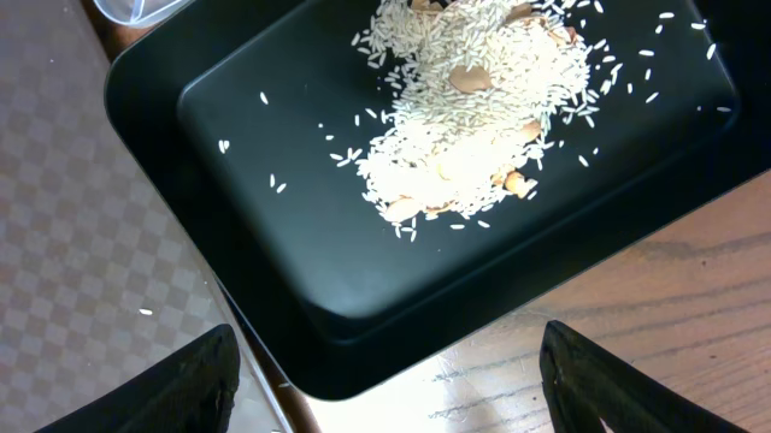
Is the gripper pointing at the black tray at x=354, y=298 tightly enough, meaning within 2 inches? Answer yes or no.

No.

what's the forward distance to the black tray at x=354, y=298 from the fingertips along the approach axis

4.3 inches.

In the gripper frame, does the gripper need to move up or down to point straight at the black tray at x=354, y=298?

Down.

